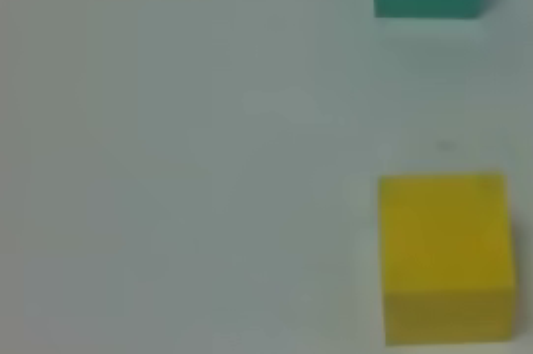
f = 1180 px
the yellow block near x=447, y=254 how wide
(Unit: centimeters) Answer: 4.0
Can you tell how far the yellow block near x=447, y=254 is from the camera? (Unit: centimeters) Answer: 35.5
